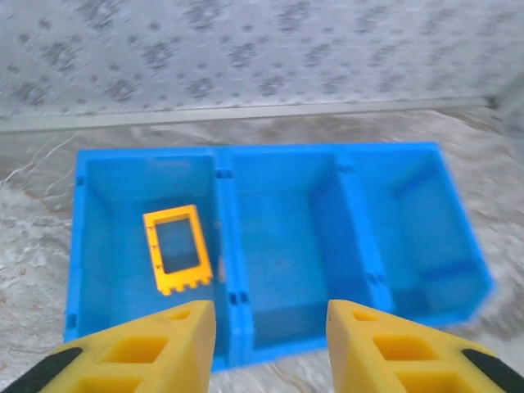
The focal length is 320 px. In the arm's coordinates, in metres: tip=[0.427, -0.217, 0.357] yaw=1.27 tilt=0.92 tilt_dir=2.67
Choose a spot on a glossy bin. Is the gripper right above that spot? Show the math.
Glossy bin: at (286, 154)
Where the gripper would land: (210, 345)
Error right in the image ≈ 0.070 m
Error up in the image ≈ 0.209 m
Image right, in the arm's axes = (cos(yaw), sin(yaw)) = (cos(1.27), sin(1.27)) = (0.296, 0.955)
Image up, in the arm's axes = (-sin(yaw), cos(yaw)) = (-0.955, 0.296)
Move = error right × image right + error up × image up = 0.070 × (0.296, 0.955) + 0.209 × (-0.955, 0.296) = (-0.179, 0.129) m
New position = tip + move = (0.427, -0.217) + (-0.179, 0.129) = (0.248, -0.088) m
Distance to move = √((-0.179)² + 0.129²) = 0.221 m
Lined up (within 0.02 m)? 0.221 ≥ 0.02, so no
